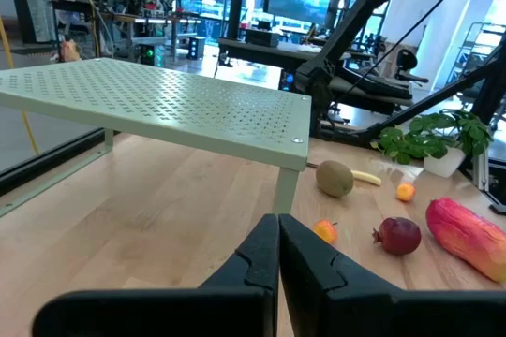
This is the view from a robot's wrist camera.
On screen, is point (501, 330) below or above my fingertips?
below
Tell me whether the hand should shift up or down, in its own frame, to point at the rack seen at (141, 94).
up
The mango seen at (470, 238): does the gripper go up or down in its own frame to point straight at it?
down
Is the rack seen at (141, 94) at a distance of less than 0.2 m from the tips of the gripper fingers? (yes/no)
no
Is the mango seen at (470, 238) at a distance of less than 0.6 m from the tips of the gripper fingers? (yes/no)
yes
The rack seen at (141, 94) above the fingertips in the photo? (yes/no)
yes
